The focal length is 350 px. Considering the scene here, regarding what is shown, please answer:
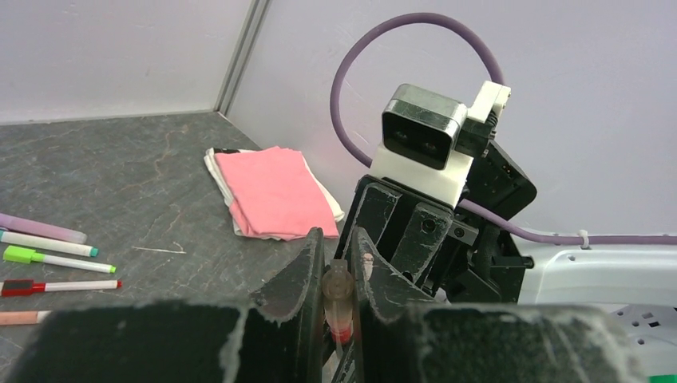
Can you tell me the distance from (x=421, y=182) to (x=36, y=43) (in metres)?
0.62

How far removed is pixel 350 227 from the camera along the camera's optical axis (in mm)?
216

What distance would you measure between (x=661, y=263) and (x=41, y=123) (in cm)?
82.0

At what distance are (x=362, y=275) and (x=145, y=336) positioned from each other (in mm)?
65

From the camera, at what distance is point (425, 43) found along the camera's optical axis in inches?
25.35

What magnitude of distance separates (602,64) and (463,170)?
19.29 inches

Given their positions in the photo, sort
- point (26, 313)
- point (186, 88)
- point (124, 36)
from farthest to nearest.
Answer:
point (186, 88) > point (124, 36) > point (26, 313)

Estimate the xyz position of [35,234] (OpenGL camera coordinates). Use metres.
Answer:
(-0.367, -0.050, -0.407)

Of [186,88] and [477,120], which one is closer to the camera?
[477,120]

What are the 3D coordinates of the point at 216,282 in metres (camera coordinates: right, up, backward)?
(-0.183, -0.128, -0.494)

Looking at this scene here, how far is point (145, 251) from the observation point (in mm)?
474

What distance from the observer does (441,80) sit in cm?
64.7

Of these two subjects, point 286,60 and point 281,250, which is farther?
point 286,60

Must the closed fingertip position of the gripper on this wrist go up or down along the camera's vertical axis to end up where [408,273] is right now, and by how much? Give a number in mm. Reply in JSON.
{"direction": "down", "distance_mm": 28}

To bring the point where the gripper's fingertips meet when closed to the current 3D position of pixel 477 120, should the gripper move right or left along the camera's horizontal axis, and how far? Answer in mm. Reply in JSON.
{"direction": "right", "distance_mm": 75}

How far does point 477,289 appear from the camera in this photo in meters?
0.28

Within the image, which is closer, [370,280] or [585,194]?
[370,280]

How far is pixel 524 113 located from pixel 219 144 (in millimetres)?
610

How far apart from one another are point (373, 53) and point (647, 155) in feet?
1.62

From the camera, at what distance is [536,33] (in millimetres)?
557

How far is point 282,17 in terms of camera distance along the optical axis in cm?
77.1

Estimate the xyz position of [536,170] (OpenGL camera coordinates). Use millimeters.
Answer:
(341, 39, -606)

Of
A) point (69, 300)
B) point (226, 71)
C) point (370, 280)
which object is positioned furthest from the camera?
point (226, 71)

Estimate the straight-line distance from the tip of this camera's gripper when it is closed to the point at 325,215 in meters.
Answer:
0.56

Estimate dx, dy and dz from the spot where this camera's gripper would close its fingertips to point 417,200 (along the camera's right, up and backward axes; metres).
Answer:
(0.045, 0.014, -0.056)

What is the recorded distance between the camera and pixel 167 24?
0.65 metres

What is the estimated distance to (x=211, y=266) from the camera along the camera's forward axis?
510mm
